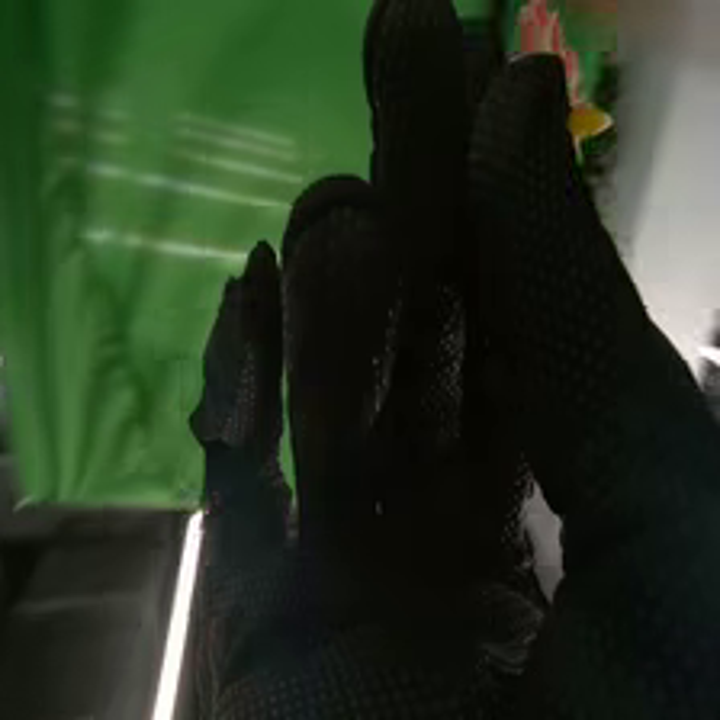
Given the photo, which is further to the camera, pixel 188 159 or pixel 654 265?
pixel 654 265

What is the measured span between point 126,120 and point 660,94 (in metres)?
2.515

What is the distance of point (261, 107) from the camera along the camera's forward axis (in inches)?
42.05

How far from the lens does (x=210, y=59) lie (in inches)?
39.75

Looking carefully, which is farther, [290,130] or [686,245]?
[686,245]

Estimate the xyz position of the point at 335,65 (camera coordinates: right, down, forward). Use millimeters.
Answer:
(-83, -495, 1093)

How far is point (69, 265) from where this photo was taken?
104.9 cm

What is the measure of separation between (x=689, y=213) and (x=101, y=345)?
290.9 centimetres

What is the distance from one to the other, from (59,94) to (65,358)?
0.441m

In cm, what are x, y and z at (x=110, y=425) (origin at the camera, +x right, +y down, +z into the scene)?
(-83.4, 12.7, 118.9)

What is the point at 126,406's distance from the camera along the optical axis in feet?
3.888

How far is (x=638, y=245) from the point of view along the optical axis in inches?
82.09

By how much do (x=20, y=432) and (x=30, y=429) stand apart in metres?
0.026

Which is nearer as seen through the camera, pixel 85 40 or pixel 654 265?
pixel 85 40

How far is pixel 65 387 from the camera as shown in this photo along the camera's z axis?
1.135 m

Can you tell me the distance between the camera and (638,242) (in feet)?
6.850

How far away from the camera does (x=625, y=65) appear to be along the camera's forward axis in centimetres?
212.3

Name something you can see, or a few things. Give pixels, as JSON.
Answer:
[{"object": "flower", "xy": [541, 36]}]
